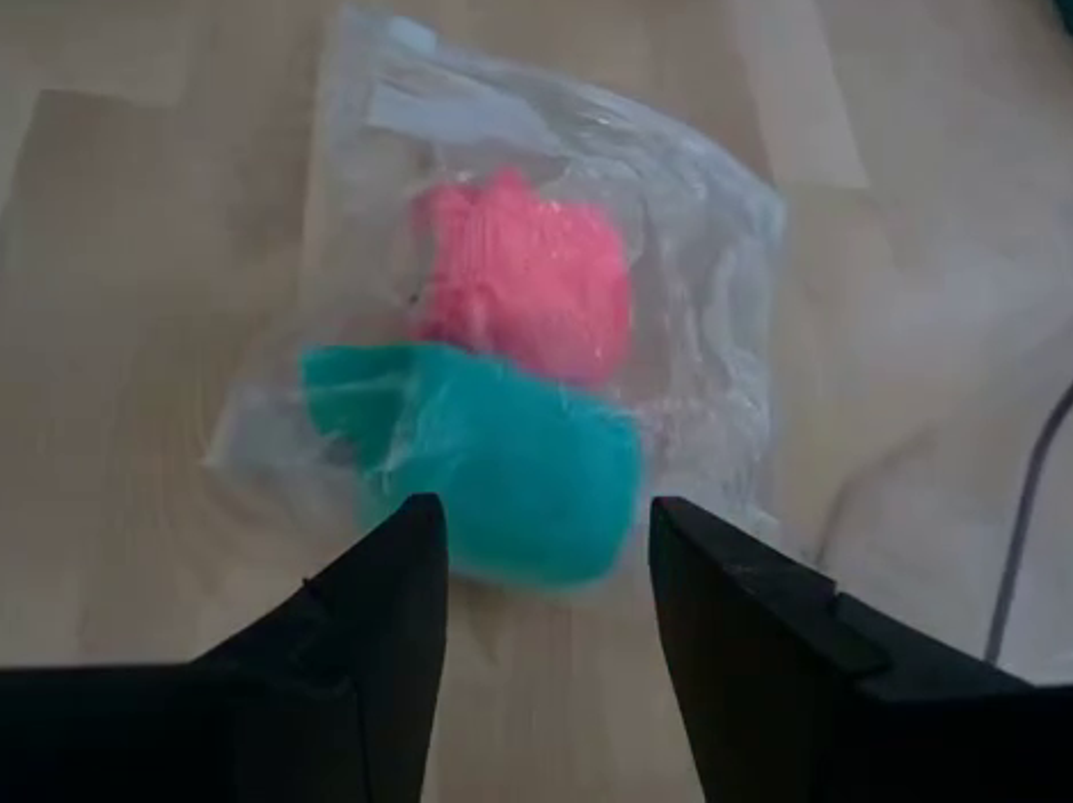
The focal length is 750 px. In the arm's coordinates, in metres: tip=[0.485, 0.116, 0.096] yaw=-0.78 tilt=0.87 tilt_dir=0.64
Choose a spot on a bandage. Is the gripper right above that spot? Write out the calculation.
Bandage: pixel (525, 273)
Going straight down, the gripper lands at: (450, 640)
Offset right in the picture ≈ 0.009 m
Offset up in the picture ≈ 0.079 m
Picture right, in the arm's axes = (cos(yaw), sin(yaw)) = (cos(-0.78), sin(-0.78)) = (0.711, -0.703)
Picture up, in the arm's axes = (-sin(yaw), cos(yaw)) = (0.703, 0.711)
Move = offset right × picture right + offset up × picture up = 0.009 × (0.711, -0.703) + 0.079 × (0.703, 0.711) = (0.062, 0.050) m
Goal = tip + move = (0.485, 0.116) + (0.062, 0.050) = (0.547, 0.166) m
Length of the move = √(0.062² + 0.050²) = 0.080 m
Lined up (within 0.02 m)? 0.080 ≥ 0.02, so no
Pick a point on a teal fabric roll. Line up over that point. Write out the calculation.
Teal fabric roll: pixel (513, 472)
Going straight down, the gripper lands at: (450, 640)
Offset right in the picture ≈ 0.004 m
Offset up in the picture ≈ 0.025 m
Picture right, in the arm's axes = (cos(yaw), sin(yaw)) = (cos(-0.78), sin(-0.78)) = (0.711, -0.703)
Picture up, in the arm's axes = (-sin(yaw), cos(yaw)) = (0.703, 0.711)
Move = offset right × picture right + offset up × picture up = 0.004 × (0.711, -0.703) + 0.025 × (0.703, 0.711) = (0.020, 0.015) m
Goal = tip + move = (0.485, 0.116) + (0.020, 0.015) = (0.505, 0.131) m
Length of the move = √(0.020² + 0.015²) = 0.025 m
Lined up to begin with (within 0.02 m)? 0.025 ≥ 0.02, so no
